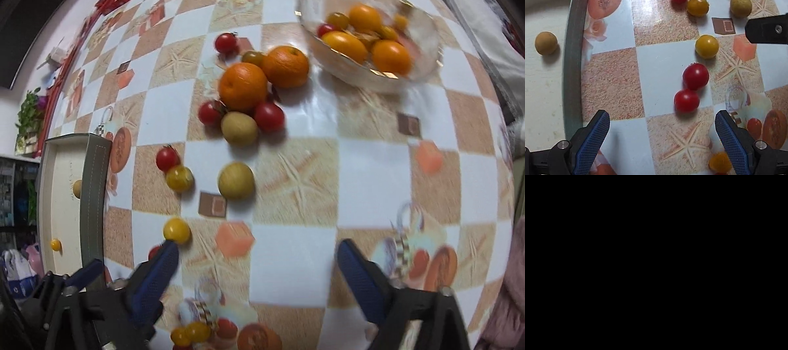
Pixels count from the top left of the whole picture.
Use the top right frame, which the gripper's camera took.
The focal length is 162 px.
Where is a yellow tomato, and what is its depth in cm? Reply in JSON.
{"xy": [706, 45], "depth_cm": 13.5}
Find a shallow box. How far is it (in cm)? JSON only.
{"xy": [576, 36], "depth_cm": 13.5}
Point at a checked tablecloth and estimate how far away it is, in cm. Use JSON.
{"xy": [649, 57], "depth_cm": 14.9}
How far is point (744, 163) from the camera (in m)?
0.063
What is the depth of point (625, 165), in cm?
13.0
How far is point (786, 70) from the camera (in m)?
0.151
